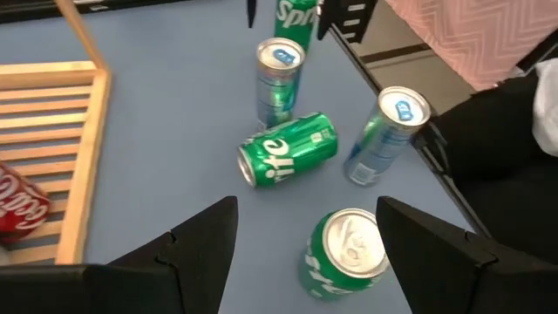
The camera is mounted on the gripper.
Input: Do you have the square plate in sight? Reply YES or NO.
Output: NO
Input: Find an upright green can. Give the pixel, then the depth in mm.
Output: column 347, row 253, 214 mm
